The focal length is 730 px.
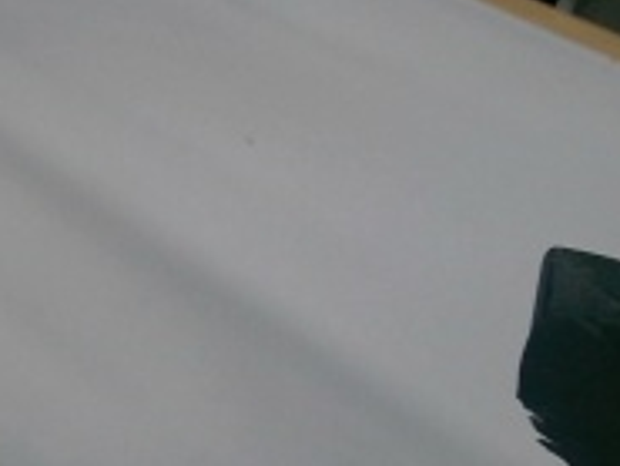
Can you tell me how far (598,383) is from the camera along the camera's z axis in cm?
9.1

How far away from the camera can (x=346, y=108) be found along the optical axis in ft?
1.032

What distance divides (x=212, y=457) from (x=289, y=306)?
0.058 metres

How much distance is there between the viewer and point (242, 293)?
217mm

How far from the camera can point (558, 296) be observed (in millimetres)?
98

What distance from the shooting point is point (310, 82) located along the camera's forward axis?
0.322m

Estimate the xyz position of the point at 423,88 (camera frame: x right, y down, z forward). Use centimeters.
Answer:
(5.0, -6.5, 34.7)

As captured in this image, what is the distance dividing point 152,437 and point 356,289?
86 mm

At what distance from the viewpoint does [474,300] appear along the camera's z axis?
246 mm

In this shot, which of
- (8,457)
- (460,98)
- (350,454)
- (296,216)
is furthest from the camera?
(460,98)

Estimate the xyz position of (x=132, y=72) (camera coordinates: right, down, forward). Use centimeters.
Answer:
(-7.2, -6.6, 29.0)

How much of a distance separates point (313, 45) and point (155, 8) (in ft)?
0.250

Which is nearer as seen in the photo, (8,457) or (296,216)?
(8,457)

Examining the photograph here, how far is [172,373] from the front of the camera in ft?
0.614

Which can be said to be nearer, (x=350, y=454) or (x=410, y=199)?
(x=350, y=454)

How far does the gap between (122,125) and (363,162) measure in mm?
93

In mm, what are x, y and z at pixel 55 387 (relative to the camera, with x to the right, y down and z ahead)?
(-63, 38, 173)

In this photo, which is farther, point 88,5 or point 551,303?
point 88,5

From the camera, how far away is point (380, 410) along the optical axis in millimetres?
200

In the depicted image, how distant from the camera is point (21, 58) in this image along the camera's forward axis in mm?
275

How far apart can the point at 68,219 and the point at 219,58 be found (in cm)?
12.8

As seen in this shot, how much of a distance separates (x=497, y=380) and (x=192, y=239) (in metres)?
0.098

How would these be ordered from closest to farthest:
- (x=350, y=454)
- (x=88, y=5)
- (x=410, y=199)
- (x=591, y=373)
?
1. (x=591, y=373)
2. (x=350, y=454)
3. (x=410, y=199)
4. (x=88, y=5)
